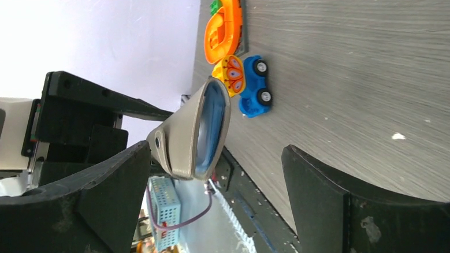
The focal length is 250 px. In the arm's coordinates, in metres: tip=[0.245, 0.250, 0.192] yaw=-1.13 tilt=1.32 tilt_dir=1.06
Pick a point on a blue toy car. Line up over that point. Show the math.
Blue toy car: pixel (256, 97)
Spot straight below the gripper: (400, 139)
Gap right in the image ≈ -0.190 m
Gap up in the image ≈ 0.053 m
Image right, in the arm's axes = (cos(yaw), sin(yaw)) = (cos(-1.13), sin(-1.13)) = (0.427, -0.904)
Image up, in the arm's axes = (-sin(yaw), cos(yaw)) = (0.904, 0.427)
Move = gap right * image right + gap up * image up = -0.190 * (0.427, -0.904) + 0.053 * (0.904, 0.427) = (-0.033, 0.194) m
Goal = tip + move = (0.245, 0.250) + (-0.033, 0.194) = (0.212, 0.444) m
Length of the move = sqrt((-0.033)^2 + 0.194^2) = 0.197 m
Lined up to begin with (within 0.02 m)? 0.197 >= 0.02, so no
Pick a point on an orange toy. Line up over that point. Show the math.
Orange toy: pixel (224, 26)
Spot straight below the gripper: (400, 139)
Gap right in the image ≈ -0.310 m
Gap up in the image ≈ 0.206 m
Image right, in the arm's axes = (cos(yaw), sin(yaw)) = (cos(-1.13), sin(-1.13)) = (0.427, -0.904)
Image up, in the arm's axes = (-sin(yaw), cos(yaw)) = (0.904, 0.427)
Move = gap right * image right + gap up * image up = -0.310 * (0.427, -0.904) + 0.206 * (0.904, 0.427) = (0.054, 0.368) m
Goal = tip + move = (0.245, 0.250) + (0.054, 0.368) = (0.299, 0.618) m
Length of the move = sqrt(0.054^2 + 0.368^2) = 0.372 m
Lined up to begin with (within 0.02 m)? 0.372 >= 0.02, so no
